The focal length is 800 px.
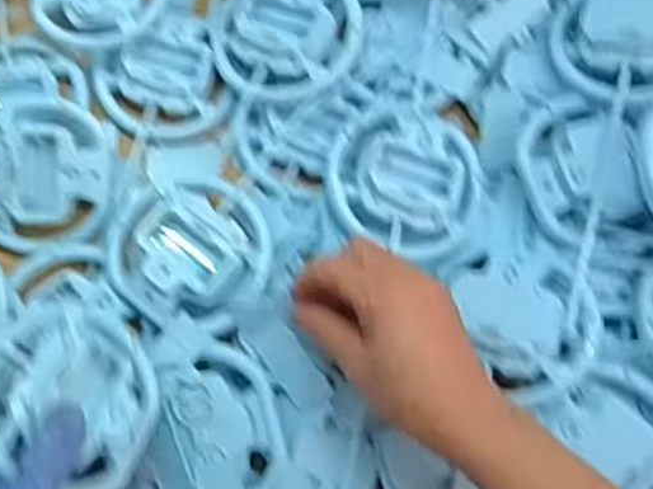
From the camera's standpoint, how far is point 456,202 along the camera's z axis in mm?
548

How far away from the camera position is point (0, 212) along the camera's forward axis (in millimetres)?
507

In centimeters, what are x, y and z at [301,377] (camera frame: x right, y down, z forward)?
(-1.8, 7.9, 51.1)

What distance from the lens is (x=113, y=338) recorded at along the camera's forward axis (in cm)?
46.8

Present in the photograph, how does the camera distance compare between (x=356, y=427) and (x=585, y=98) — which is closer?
(x=356, y=427)

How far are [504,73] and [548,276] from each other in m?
0.146

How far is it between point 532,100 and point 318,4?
16.1cm

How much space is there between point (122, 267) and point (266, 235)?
0.095 meters

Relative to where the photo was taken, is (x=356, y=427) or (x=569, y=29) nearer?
(x=356, y=427)

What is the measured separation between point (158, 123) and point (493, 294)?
9.76 inches

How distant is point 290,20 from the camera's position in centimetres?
53.4

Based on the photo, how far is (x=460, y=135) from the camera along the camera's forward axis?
0.571 m

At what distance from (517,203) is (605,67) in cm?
10.5

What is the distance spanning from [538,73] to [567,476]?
0.289 metres

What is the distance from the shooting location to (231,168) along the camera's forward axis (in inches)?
21.62

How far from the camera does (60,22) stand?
0.544m

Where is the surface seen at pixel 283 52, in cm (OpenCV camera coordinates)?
(-2.9, -13.0, 53.3)

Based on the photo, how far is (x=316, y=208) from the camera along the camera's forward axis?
54.8 centimetres

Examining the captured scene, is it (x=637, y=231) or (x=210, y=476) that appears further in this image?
(x=637, y=231)

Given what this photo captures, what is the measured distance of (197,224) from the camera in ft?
1.641

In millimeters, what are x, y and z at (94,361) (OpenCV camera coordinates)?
(-128, 64, 440)
